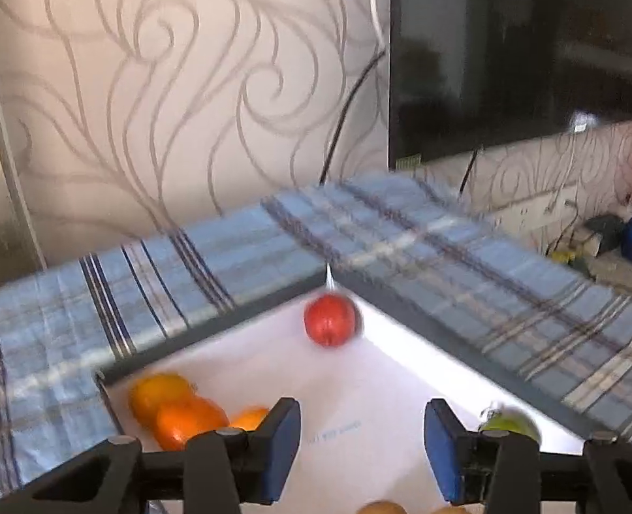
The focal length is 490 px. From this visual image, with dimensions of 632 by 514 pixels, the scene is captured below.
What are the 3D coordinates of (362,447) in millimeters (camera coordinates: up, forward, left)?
(-100, 244, -23)

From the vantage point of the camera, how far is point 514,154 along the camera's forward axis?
87.9 cm

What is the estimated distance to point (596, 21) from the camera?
0.717 metres

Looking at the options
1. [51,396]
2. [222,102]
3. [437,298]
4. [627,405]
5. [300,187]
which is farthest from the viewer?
[300,187]

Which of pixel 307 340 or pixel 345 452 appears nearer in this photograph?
pixel 345 452

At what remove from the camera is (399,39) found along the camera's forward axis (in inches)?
21.47

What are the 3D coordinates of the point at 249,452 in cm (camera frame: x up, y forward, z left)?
(-4.3, 10.1, 1.5)

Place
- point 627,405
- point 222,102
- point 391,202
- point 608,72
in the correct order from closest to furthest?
point 627,405 → point 391,202 → point 222,102 → point 608,72

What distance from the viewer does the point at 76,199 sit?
20.38 inches

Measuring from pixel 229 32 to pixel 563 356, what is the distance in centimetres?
48.8

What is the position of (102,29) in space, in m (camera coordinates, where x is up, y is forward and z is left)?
(0.248, 0.451, 0.234)

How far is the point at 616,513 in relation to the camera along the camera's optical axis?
56 mm

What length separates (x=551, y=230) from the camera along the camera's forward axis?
3.460ft

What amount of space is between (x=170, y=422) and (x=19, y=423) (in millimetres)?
137

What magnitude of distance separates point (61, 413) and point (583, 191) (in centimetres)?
118.7

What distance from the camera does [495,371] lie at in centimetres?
23.6

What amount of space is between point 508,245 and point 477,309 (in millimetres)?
109

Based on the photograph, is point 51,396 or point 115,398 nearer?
point 115,398

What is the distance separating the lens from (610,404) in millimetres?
245

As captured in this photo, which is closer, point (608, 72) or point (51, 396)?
point (51, 396)

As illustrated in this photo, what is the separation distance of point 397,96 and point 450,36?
115mm

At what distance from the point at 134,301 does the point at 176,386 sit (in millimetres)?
142

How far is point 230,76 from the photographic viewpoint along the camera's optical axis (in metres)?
0.554
